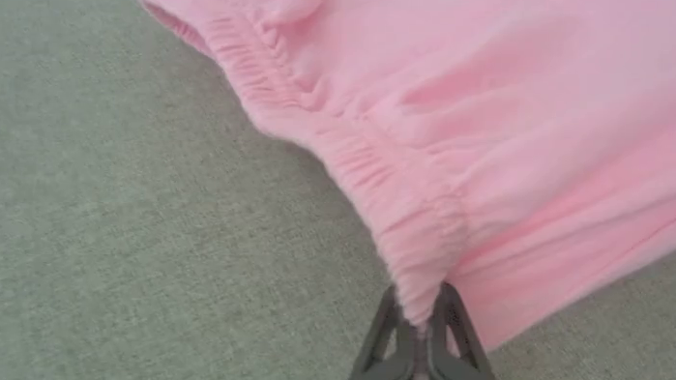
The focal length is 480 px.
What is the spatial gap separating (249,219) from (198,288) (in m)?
0.029

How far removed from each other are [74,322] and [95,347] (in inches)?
0.45

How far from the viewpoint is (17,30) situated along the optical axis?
0.855ft

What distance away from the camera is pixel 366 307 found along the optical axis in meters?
0.159

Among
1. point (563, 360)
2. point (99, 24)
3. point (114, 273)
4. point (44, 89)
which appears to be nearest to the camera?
point (563, 360)

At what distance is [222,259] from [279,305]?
26mm

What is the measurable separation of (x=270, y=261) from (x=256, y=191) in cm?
3.0

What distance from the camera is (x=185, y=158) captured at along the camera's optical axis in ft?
0.654

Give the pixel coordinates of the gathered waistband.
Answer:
(421,226)

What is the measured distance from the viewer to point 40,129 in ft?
0.702

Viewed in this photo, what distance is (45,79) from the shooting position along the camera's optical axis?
233mm

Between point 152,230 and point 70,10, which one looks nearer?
point 152,230

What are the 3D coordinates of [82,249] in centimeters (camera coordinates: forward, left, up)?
(17.8, 8.4, -2.1)

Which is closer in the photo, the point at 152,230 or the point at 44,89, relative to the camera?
the point at 152,230

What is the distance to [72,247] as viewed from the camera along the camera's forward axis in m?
0.179

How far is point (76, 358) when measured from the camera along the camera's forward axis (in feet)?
0.512

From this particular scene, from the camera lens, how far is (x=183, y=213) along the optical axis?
0.184 meters

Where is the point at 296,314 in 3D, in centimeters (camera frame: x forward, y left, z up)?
(15.9, 1.3, -4.1)
